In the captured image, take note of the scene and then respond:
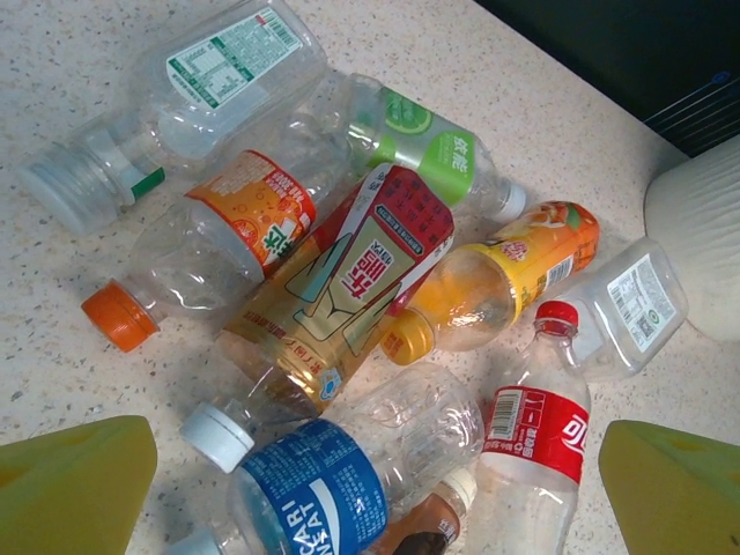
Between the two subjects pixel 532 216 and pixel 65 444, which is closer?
pixel 65 444

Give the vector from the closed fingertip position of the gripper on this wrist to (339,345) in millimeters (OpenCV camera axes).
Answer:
(-15, -3, 114)

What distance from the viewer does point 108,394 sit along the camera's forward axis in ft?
0.687

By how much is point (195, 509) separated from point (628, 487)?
0.200 m

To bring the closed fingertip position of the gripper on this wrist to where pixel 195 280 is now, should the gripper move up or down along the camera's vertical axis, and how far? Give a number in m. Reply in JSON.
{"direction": "up", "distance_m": 0.033}

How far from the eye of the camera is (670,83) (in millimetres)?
553

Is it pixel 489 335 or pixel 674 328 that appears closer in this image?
pixel 489 335

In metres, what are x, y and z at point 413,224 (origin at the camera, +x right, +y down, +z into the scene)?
(0.024, -0.029, 0.248)

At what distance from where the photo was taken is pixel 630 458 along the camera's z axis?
83 millimetres

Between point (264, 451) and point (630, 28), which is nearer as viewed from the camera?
point (264, 451)

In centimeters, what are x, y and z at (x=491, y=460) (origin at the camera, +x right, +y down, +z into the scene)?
(7.5, 11.3, 27.4)

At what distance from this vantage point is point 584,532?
33.8cm

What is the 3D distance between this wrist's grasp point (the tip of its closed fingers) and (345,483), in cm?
11.2

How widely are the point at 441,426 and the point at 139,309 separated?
0.153 meters

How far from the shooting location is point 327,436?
0.206 metres

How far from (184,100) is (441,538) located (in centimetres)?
25.2

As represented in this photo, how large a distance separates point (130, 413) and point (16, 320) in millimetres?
65

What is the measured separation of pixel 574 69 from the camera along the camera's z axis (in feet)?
1.794

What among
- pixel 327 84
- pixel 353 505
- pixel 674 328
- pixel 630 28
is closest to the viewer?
pixel 353 505

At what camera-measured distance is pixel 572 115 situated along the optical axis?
0.504 metres

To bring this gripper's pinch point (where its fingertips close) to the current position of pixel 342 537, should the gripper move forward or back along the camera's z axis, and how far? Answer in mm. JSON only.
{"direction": "forward", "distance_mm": 91}

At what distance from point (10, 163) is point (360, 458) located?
0.713ft

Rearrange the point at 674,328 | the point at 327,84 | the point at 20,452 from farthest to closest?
1. the point at 674,328
2. the point at 327,84
3. the point at 20,452

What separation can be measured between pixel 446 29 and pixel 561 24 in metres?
0.163

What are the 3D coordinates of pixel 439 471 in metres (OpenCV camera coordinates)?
(0.035, 0.096, 0.221)

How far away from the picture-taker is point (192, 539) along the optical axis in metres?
0.177

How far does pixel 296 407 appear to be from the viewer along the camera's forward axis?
0.207 meters
